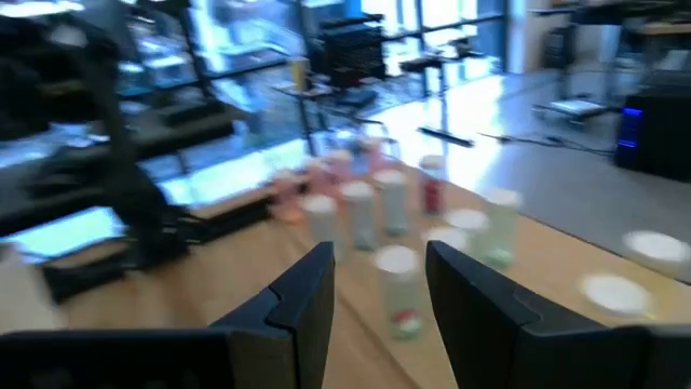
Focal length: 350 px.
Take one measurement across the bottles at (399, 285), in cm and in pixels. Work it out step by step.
Actual size ≈ 6.6 cm
Edge pixels: (393, 245), (407, 339)
Size in the image = √((407 - 393)² + (339 - 245)²) = 95 px
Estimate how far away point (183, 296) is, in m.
0.55
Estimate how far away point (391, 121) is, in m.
3.98
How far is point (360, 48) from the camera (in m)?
2.38
